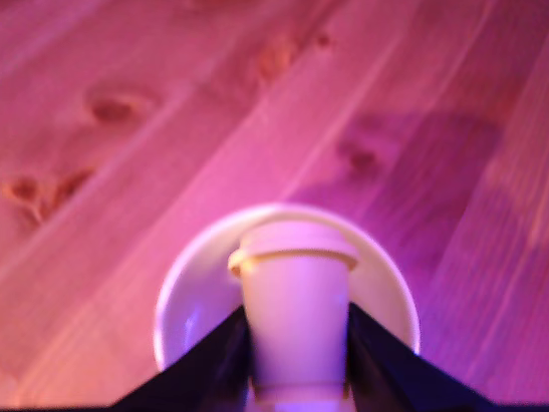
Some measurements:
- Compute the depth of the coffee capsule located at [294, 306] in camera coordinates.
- 11.3 centimetres.
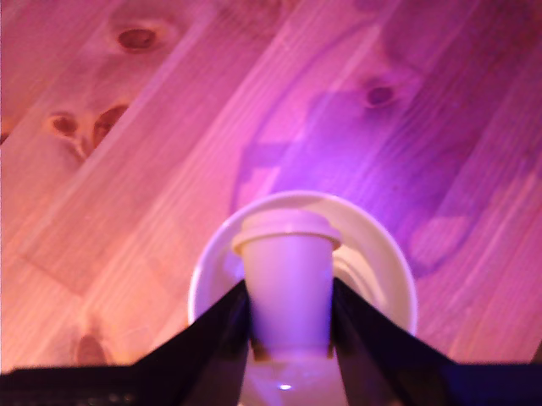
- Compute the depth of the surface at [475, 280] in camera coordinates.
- 22.0 centimetres.
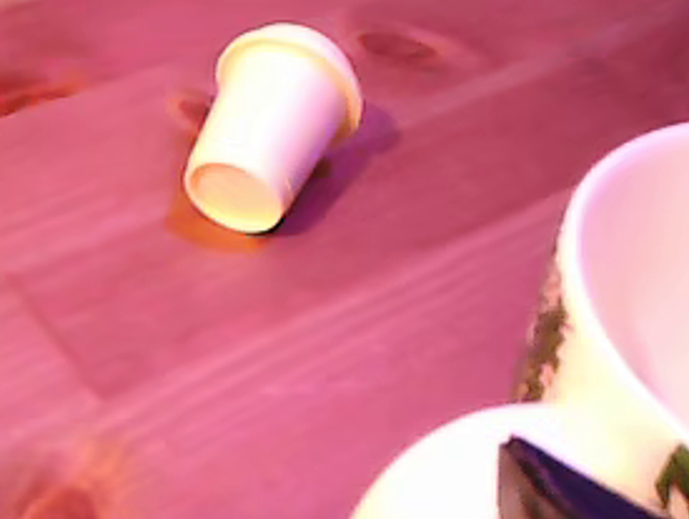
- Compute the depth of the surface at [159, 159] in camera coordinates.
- 28.3 centimetres.
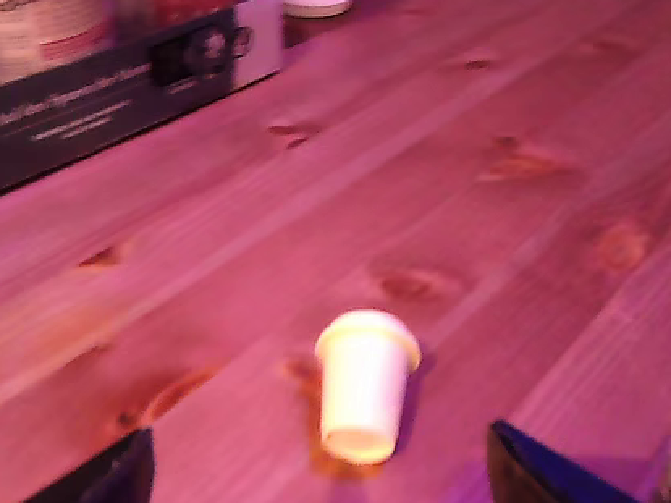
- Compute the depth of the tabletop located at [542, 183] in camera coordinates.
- 40.2 centimetres.
